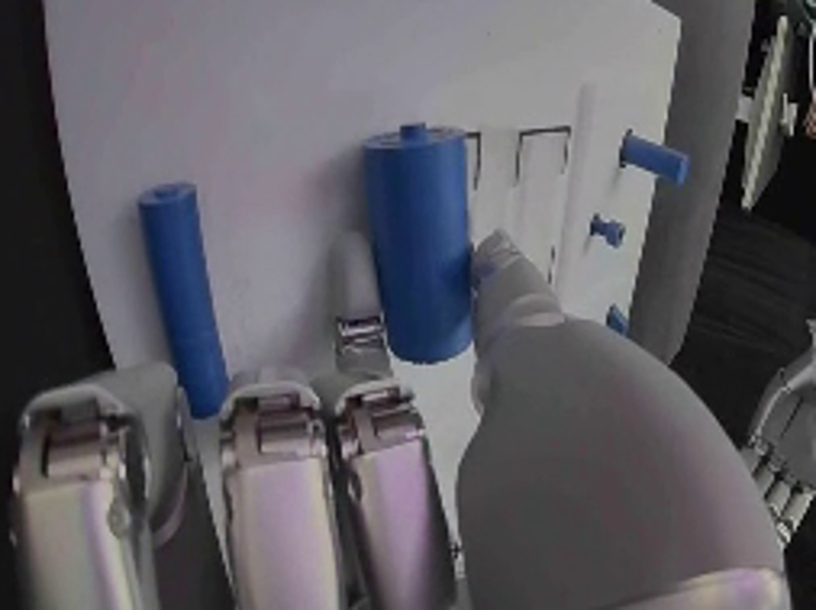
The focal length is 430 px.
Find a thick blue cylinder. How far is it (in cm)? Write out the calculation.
Location: (420, 237)
Edge pixels: (371, 247), (468, 243)
Size in pixels = √((468 - 371)² + (247 - 243)²) = 97 px
Real size ≈ 3.1 cm
Depth = focal length × real size / size in pixels = 430 × 3.1 / 97 = 13.7 cm
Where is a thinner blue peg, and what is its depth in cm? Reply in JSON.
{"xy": [182, 288], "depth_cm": 8.9}
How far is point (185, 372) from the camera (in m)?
0.096
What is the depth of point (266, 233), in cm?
11.9
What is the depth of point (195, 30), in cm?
8.5
